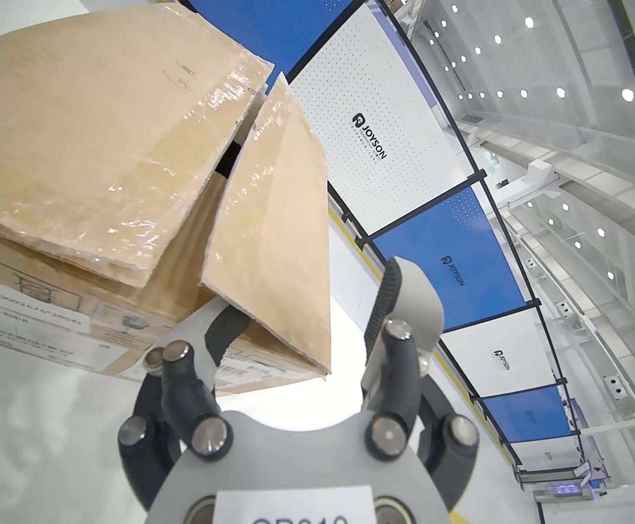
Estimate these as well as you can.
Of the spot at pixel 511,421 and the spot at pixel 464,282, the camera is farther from the spot at pixel 511,421.
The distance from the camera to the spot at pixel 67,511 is 0.15 m.
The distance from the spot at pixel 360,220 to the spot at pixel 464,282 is 1.22 m.
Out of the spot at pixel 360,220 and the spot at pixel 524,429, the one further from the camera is the spot at pixel 524,429.
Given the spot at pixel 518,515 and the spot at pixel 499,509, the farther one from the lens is the spot at pixel 518,515.
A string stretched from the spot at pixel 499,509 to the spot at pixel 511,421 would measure 1.20 m.
